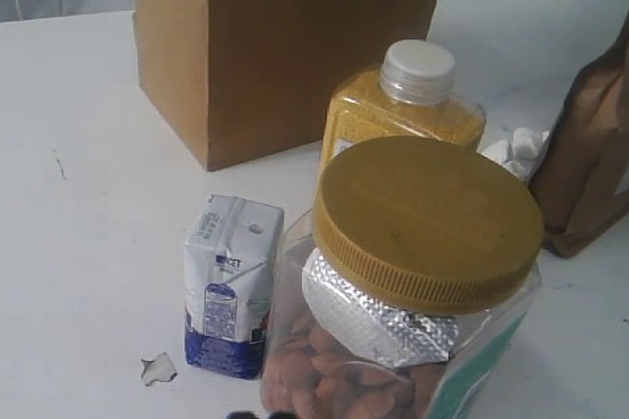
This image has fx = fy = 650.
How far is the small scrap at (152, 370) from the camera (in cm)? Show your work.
Physical span ≈ 1.9 cm
Edge pixels: (141, 374), (172, 365)
Span in the image = √((172 − 141)² + (374 − 365)²) = 32 px
Distance from the camera = focal length × physical span ÷ span in the image = 650 × 1.9 ÷ 32 = 38.6 cm
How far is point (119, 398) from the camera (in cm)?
36.8
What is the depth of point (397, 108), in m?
0.363
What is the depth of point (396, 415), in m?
0.285
